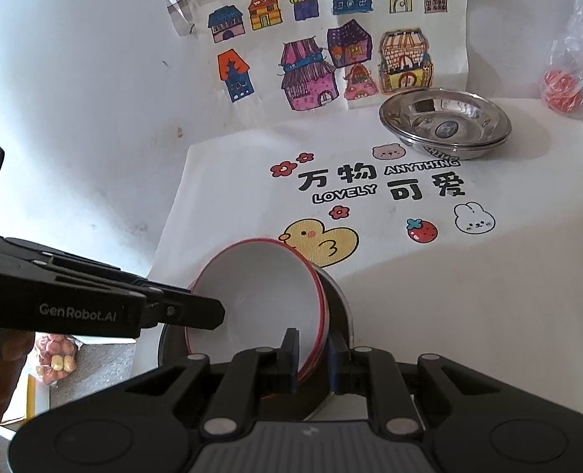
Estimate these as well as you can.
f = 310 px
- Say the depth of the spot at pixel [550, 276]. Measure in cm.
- 19.1 centimetres
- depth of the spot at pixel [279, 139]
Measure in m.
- 0.423 metres
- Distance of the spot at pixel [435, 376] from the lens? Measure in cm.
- 7.0 centimetres
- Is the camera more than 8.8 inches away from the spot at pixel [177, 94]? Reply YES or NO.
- YES
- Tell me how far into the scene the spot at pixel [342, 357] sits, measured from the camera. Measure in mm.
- 98 millimetres
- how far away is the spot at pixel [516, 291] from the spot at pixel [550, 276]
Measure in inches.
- 1.6 inches
